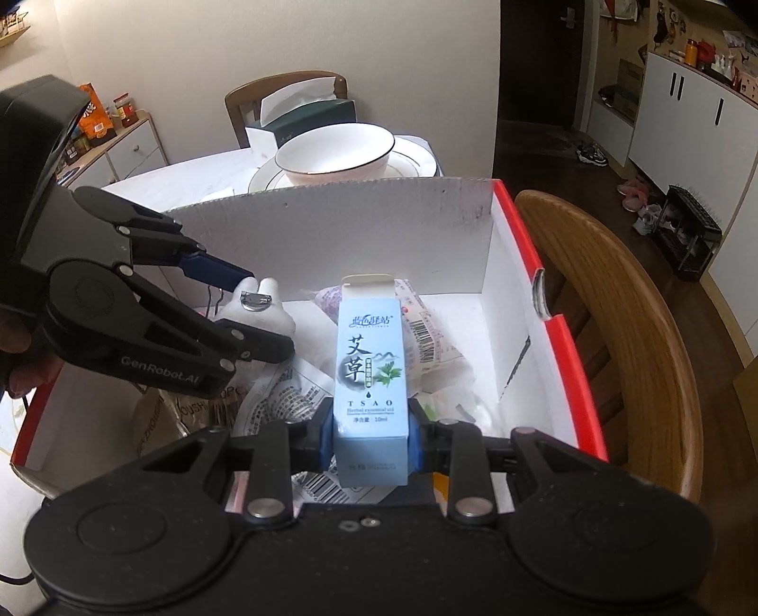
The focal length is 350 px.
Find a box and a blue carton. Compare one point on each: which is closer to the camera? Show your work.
Box: pixel (454, 236), depth ≈ 24.6 cm
Blue carton: pixel (369, 384), depth ≈ 13.5 cm
Comparison: 13.5 < 24.6
Closer to the camera: blue carton
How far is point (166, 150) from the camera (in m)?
1.147
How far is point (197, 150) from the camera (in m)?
1.163
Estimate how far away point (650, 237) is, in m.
1.462
